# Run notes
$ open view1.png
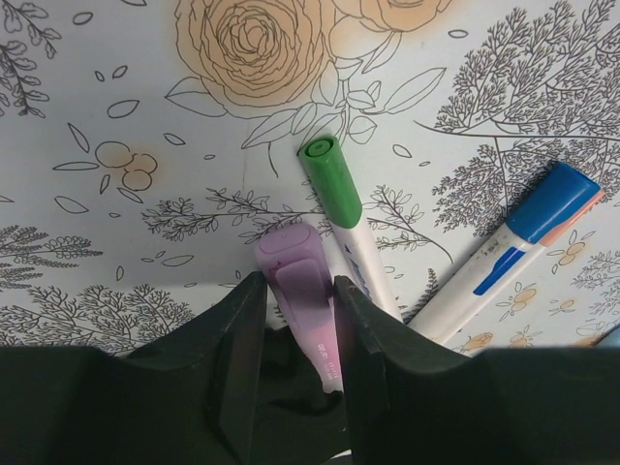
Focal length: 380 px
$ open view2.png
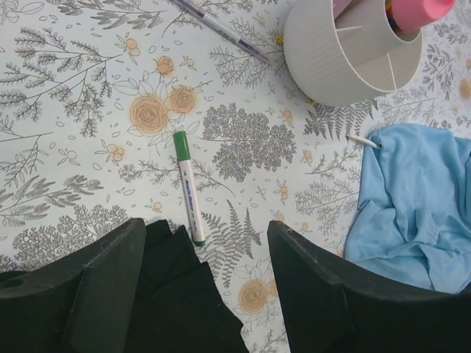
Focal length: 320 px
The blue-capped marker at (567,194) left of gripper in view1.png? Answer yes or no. no
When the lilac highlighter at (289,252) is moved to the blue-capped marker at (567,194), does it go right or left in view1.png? right
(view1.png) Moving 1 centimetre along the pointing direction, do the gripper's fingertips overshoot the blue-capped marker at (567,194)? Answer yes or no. no
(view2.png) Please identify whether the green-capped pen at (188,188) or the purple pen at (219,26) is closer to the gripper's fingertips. green-capped pen
